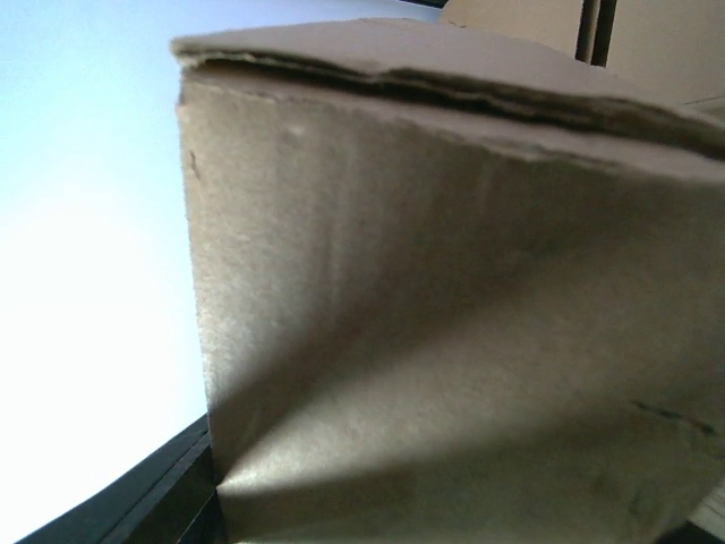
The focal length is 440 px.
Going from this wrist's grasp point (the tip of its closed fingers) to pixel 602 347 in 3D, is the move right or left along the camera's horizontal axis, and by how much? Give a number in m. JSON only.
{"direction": "right", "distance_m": 0.030}

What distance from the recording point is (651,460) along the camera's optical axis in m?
0.060

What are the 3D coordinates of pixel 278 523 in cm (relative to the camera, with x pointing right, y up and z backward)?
(-1.5, -4.5, -7.9)

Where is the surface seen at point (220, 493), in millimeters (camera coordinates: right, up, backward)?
(-25, -39, -77)

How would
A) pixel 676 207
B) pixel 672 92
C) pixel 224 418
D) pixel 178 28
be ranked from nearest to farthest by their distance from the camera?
pixel 676 207, pixel 224 418, pixel 672 92, pixel 178 28

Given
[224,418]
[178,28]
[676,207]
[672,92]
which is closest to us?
[676,207]

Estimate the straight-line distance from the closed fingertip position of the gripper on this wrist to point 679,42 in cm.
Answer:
34.0

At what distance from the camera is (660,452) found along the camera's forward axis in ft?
0.194

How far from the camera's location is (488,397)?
0.062 metres

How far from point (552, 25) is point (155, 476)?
0.573 meters

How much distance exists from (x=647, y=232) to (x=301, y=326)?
46mm

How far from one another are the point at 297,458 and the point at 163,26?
0.749m

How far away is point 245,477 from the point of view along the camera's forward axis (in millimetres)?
75

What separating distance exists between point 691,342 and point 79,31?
78.8cm

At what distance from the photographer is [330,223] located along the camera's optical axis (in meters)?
0.058

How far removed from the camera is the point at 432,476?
69mm

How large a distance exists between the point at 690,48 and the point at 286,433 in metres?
0.351

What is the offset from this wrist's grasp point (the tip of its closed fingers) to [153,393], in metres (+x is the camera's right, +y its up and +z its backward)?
(-0.345, -0.168, -0.633)

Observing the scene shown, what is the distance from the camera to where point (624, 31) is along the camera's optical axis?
13.00 inches

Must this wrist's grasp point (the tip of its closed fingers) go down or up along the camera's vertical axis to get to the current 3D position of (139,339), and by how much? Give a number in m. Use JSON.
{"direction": "down", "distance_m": 0.074}

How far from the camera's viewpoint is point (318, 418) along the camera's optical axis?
68 mm

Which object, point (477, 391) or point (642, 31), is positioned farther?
point (642, 31)

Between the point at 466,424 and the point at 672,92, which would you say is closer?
the point at 466,424

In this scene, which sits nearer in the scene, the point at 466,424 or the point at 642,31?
the point at 466,424

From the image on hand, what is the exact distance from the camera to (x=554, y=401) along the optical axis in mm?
60

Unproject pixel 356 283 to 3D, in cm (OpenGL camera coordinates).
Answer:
(-0.1, -0.2, -6.0)

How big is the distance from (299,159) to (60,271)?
0.747 metres
